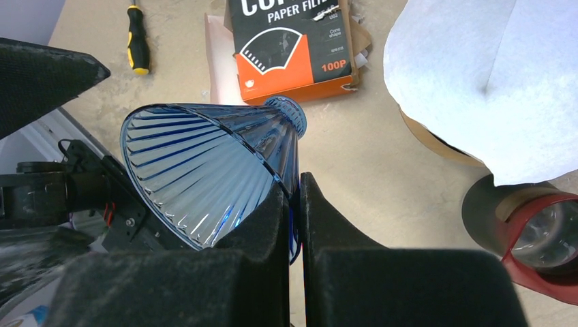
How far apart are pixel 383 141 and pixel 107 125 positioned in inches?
17.61

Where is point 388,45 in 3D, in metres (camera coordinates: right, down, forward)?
(0.046, -0.060, 0.145)

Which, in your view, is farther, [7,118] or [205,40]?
[205,40]

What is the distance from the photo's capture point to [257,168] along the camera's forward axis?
160mm

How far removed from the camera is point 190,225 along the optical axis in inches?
6.44

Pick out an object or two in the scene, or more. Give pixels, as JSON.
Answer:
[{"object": "white filter", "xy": [491, 82]}]

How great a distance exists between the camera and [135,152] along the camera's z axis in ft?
0.487

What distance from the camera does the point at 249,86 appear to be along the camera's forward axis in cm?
34.5

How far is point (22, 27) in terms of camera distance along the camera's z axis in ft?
1.645

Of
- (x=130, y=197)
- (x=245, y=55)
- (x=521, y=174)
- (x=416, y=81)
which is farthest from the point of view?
(x=130, y=197)

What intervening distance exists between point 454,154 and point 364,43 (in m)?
0.199

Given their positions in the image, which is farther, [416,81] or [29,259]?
[416,81]

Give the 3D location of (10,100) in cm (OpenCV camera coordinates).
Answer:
(-13.3, -3.2, 13.7)

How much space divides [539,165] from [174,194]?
174 mm

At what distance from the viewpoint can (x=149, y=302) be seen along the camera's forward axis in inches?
1.25

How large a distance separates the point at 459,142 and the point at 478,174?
229 millimetres

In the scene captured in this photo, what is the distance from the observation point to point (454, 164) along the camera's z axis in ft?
1.080

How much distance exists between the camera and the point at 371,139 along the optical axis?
35.7 centimetres
